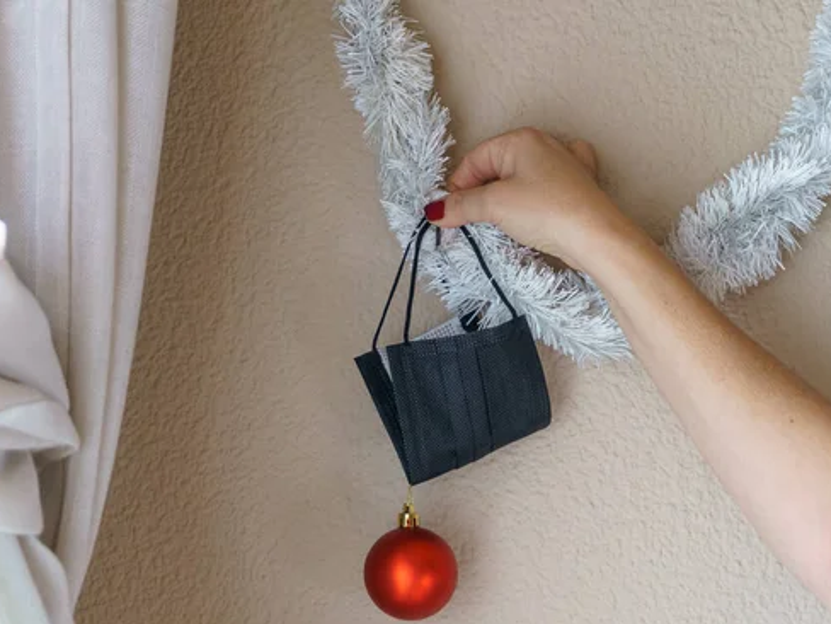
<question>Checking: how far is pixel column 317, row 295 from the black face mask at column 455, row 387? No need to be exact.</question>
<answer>12 centimetres</answer>
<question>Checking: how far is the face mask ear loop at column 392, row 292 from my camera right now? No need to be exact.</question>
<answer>99 centimetres</answer>
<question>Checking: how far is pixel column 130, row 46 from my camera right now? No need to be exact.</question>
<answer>85 centimetres</answer>
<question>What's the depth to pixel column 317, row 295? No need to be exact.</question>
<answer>102 centimetres</answer>
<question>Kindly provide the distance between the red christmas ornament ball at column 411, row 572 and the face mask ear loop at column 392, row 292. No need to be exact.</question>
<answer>18 centimetres</answer>
